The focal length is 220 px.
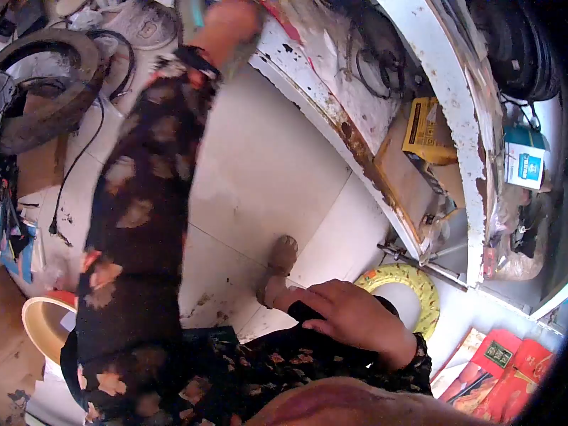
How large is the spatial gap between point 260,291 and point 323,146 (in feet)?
1.64

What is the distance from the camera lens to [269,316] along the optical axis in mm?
789

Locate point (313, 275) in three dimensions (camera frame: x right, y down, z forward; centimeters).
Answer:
(11.7, 24.3, 82.5)

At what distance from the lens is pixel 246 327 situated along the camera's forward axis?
748mm

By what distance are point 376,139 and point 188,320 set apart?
78.6cm

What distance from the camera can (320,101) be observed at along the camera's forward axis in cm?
39.8

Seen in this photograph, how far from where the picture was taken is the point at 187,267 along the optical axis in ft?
1.89

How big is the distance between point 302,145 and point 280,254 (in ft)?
1.13

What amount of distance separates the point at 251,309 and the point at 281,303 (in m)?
0.17

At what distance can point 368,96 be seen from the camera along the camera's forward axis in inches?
17.74

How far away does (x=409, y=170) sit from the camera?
1.889ft

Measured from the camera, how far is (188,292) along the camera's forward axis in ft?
1.96

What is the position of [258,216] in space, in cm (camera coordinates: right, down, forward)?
(-7.5, 1.1, 64.2)

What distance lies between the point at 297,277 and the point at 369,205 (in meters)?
0.41

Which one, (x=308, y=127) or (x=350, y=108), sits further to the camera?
(x=308, y=127)

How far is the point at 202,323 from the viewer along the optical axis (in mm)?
648

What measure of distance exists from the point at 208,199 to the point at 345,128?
0.39m

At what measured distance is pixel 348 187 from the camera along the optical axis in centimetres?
79.7

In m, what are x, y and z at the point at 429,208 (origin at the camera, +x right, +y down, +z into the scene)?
(0.549, -0.013, 0.689)

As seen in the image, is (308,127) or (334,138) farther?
(308,127)
